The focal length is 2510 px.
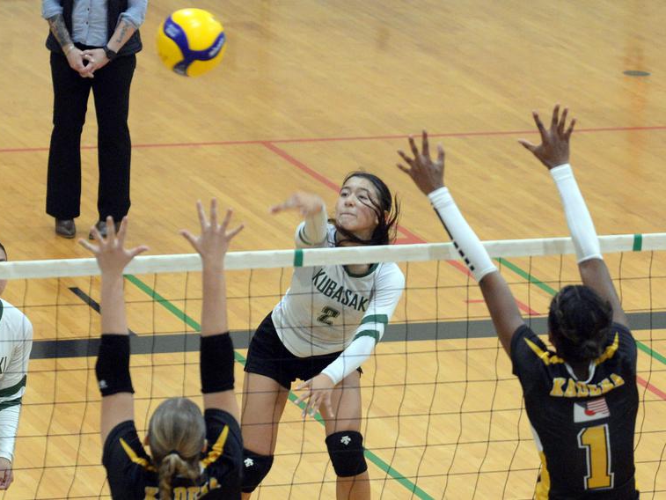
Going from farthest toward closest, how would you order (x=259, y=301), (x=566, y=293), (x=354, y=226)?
(x=259, y=301) → (x=354, y=226) → (x=566, y=293)

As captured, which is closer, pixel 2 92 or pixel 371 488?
pixel 371 488

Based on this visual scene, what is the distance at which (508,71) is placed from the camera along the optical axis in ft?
86.6

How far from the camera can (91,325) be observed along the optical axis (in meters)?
15.5

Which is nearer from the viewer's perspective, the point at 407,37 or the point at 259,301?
the point at 259,301

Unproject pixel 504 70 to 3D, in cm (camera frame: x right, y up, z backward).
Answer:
(180, 188, -2643)

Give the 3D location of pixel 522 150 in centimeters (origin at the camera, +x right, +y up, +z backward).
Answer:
(167, 88, -2218)

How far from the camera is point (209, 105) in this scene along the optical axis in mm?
23575

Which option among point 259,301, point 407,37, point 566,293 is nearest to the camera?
point 566,293

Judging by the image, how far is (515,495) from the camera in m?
12.5

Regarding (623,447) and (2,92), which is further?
(2,92)

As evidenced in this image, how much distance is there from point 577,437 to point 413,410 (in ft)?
20.5

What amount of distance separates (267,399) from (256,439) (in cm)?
19

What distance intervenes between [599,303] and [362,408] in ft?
21.1

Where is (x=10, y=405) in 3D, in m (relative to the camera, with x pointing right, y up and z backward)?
(-1.32, -0.64, -10.31)

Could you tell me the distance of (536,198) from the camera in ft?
65.8

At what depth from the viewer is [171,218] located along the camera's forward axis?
18.8 metres

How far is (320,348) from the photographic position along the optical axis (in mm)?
11262

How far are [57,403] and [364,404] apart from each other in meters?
1.71

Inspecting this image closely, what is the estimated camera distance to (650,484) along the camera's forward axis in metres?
12.7

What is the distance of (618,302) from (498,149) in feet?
45.1

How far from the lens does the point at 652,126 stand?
77.1 feet

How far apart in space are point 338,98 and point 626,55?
4.99 m
